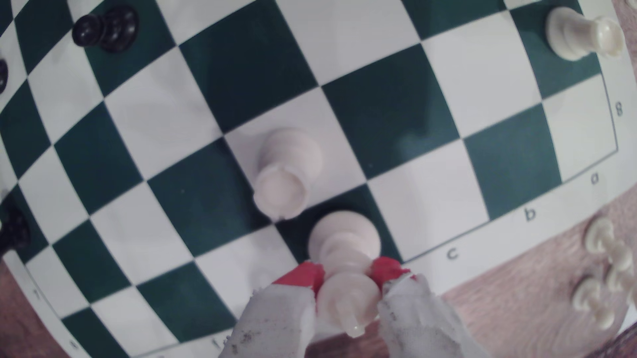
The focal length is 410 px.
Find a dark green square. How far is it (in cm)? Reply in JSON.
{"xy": [386, 98], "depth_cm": 12.9}
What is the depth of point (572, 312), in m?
0.168
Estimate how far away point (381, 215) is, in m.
0.143
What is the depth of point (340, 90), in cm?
12.8
